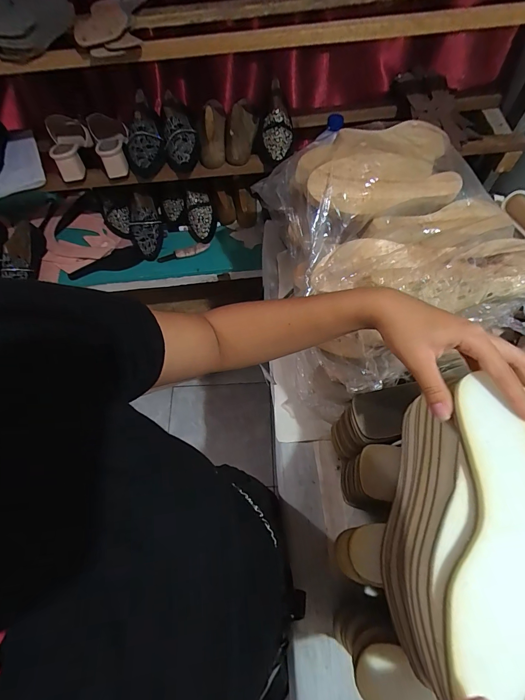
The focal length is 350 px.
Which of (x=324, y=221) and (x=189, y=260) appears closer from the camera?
(x=324, y=221)

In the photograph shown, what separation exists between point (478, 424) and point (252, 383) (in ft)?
3.94

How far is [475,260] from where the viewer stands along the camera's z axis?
1.279ft

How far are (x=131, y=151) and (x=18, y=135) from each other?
0.36 meters

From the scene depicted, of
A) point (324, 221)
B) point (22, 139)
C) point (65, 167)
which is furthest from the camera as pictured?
point (22, 139)

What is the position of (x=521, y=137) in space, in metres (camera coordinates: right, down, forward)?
(0.646, -0.531, 0.867)

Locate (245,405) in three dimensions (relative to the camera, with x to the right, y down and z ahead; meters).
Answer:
(-0.070, 0.234, 1.473)

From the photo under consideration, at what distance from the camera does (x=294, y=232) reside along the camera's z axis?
0.60 meters

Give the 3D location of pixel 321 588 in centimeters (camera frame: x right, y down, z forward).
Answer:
(7.8, 31.8, 46.4)

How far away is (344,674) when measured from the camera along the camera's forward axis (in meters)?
0.43

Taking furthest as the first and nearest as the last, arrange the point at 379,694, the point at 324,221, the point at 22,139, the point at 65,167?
the point at 22,139, the point at 65,167, the point at 324,221, the point at 379,694

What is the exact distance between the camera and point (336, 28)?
61.7 centimetres

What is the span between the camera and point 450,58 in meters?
0.88

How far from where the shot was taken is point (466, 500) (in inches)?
9.96

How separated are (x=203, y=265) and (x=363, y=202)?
22.28 inches

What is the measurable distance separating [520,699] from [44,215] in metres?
1.39

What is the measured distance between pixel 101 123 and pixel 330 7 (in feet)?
1.83

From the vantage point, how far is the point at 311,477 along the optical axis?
54.2 cm

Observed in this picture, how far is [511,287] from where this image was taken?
1.203ft

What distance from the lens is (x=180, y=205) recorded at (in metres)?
1.00

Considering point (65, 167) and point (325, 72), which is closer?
point (65, 167)

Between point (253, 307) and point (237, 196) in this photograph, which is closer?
point (253, 307)

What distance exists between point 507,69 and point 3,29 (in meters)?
1.15
